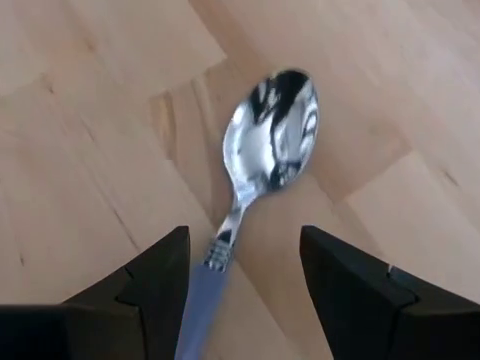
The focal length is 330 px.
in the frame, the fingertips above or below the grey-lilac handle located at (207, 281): above
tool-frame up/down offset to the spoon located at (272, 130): up: 31 millimeters
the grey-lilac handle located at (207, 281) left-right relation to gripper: left
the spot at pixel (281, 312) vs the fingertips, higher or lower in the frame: lower
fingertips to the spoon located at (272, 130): 41 millimeters
